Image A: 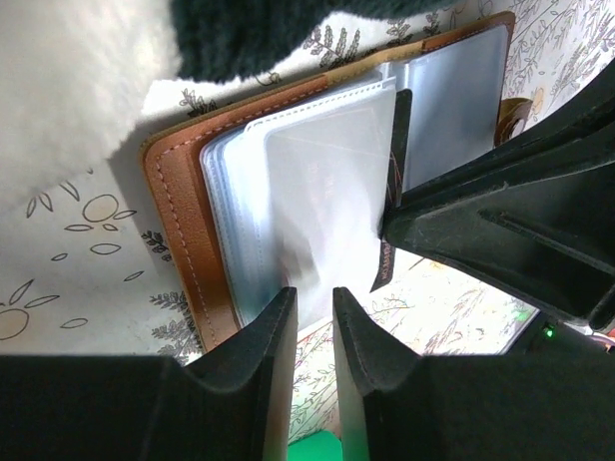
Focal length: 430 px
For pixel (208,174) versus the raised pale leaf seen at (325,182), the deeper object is the raised pale leaf seen at (325,182).
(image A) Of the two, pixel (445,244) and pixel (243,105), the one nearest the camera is pixel (243,105).
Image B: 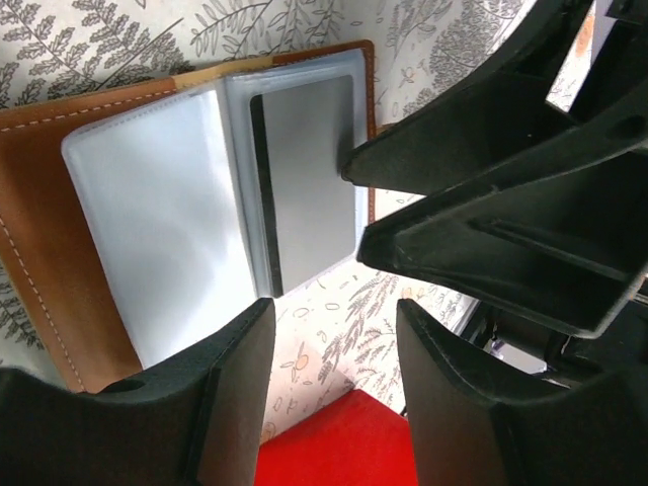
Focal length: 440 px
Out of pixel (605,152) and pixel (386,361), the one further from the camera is pixel (386,361).
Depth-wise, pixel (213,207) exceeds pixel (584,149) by 0.04 m.
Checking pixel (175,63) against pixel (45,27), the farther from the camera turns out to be pixel (175,63).
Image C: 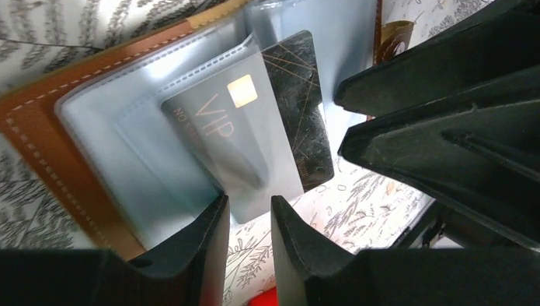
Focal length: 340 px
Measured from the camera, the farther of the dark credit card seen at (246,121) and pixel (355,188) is pixel (355,188).
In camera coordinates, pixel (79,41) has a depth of 0.09 m.
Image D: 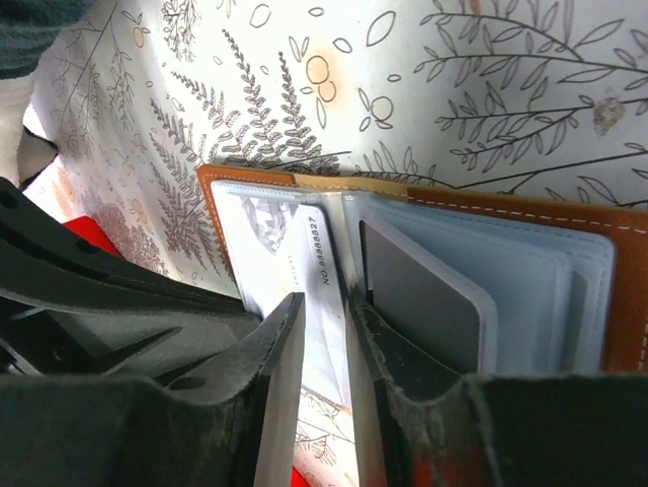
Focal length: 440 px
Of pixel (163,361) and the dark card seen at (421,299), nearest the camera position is the dark card seen at (421,299).
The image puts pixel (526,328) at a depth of 0.11 m.
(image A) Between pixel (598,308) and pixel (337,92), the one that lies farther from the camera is pixel (598,308).
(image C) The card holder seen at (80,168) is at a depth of 0.10 m.
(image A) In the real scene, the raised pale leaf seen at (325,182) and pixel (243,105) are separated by 0.04 m, point to point.
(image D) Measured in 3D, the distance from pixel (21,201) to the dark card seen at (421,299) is 0.16 m.
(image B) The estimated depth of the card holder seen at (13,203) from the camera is 0.11 m.
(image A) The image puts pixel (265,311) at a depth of 0.11 m.
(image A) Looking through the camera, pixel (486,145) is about 0.20 m away.
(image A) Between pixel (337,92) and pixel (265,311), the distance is 0.06 m.
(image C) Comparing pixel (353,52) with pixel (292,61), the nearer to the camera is pixel (292,61).
